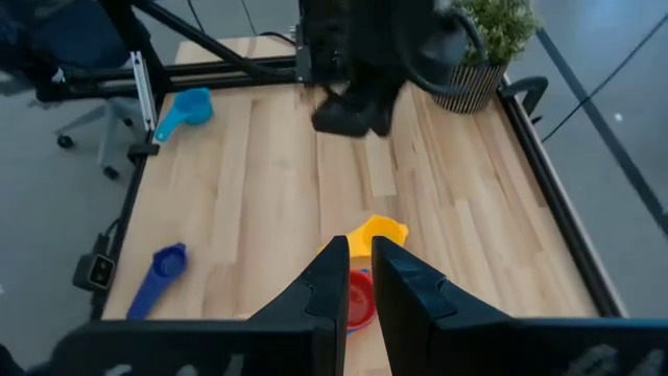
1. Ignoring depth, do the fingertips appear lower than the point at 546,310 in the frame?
no
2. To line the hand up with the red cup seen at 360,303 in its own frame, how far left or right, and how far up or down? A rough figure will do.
right 30 millimeters, then down 253 millimeters
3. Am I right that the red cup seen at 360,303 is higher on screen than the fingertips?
no
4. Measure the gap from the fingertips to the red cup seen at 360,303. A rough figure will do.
382 millimeters
